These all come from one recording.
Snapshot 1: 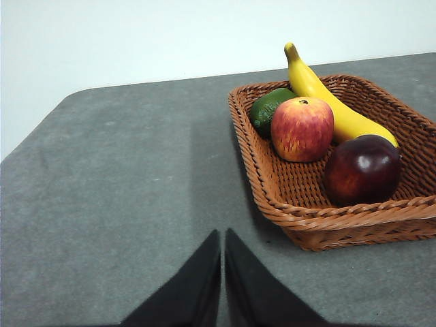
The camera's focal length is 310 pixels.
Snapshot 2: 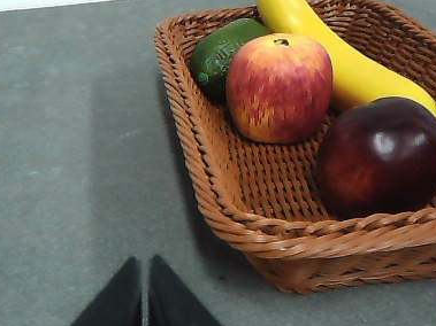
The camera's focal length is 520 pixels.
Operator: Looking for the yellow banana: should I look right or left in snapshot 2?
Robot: right
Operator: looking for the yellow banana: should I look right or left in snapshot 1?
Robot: right
